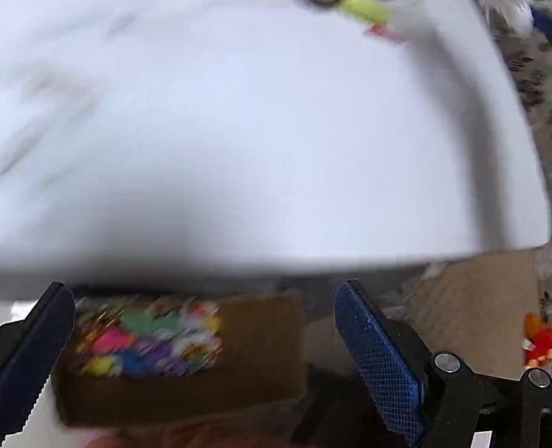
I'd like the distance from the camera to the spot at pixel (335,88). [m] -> ~0.254m
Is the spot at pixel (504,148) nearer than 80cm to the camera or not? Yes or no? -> yes
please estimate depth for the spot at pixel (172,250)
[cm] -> ~17.1cm
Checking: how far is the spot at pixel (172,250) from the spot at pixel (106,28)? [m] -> ~0.134m
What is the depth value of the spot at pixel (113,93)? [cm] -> ~17.1cm
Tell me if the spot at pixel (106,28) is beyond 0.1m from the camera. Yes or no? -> yes
